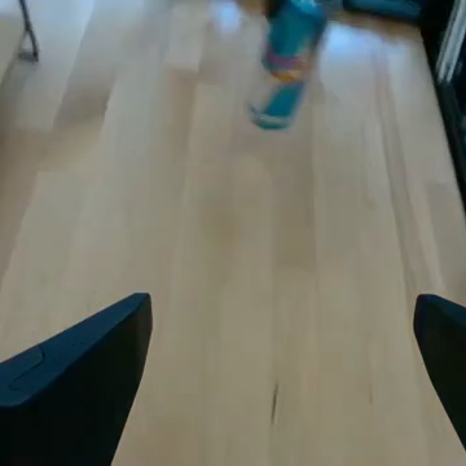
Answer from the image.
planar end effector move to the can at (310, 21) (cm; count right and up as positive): (+4.4, +10.5)
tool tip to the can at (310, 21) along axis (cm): 28.9
